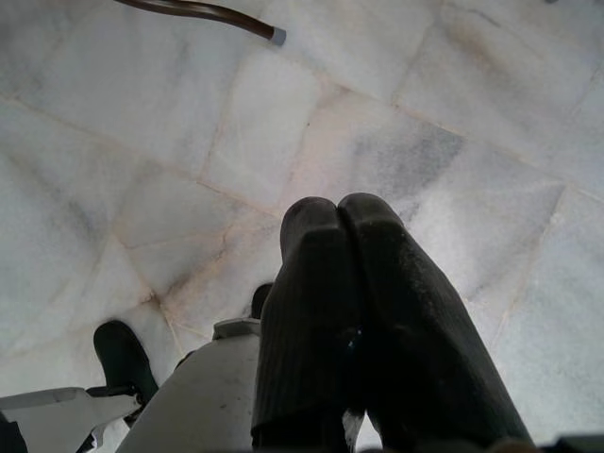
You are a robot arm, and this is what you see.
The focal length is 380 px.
pixel column 40, row 323 depth estimate (cm)	65
direct distance pixel column 44, row 243–pixel column 125, row 108 (cm)	27
distance between pixel column 219, row 137 and pixel column 40, row 323 (cm)	44
pixel column 125, row 108 z distance from camera (cm)	66
